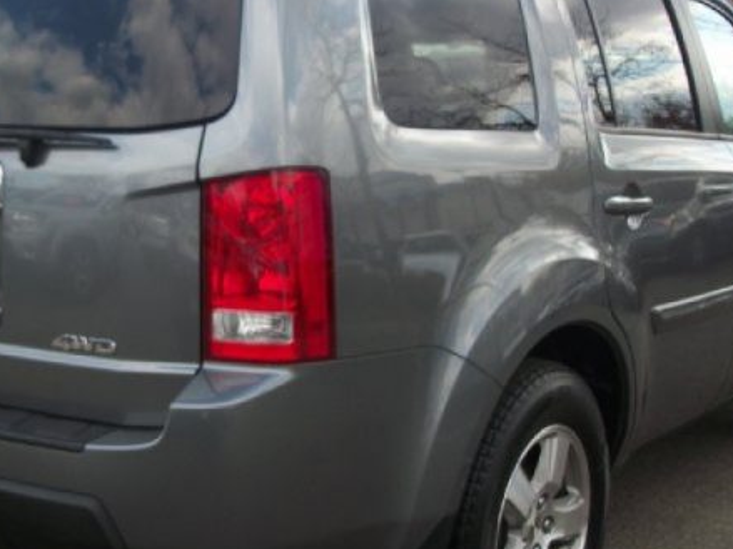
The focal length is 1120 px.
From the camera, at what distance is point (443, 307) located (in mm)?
2346

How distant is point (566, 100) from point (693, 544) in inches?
63.9

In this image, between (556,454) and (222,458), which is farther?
(556,454)

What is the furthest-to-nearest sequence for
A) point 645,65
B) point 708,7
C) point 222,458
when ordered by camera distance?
point 708,7, point 645,65, point 222,458

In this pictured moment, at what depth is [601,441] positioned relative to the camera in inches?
117

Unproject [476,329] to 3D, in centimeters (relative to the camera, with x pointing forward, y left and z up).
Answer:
(240, -23, -12)

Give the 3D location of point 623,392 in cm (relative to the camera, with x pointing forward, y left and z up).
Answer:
(314, -70, -32)

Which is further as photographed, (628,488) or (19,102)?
(628,488)

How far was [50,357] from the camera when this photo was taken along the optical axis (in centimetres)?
222

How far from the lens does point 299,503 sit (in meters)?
2.15

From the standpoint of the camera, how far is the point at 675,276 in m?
3.33

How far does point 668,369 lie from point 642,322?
31 cm

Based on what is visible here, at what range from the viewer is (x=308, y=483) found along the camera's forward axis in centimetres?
215

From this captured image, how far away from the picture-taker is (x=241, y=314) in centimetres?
210

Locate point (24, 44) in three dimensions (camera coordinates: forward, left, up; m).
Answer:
(2.30, 0.72, 0.48)

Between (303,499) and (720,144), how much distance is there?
2225 millimetres

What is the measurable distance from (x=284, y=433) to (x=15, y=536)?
599 mm

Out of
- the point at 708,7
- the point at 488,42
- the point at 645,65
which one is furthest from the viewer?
the point at 708,7

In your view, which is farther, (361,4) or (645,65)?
(645,65)

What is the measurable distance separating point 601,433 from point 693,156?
40.2 inches

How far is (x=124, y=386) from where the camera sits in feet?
7.05

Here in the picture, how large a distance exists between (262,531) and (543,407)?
835 mm

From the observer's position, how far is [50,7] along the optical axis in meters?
2.29
